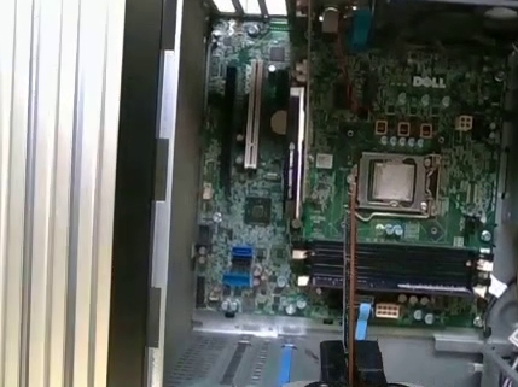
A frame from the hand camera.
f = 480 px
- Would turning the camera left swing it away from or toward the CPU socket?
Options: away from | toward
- away from
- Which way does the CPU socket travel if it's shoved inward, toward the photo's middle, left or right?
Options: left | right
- left
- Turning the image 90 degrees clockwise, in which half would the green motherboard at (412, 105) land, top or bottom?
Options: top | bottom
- bottom
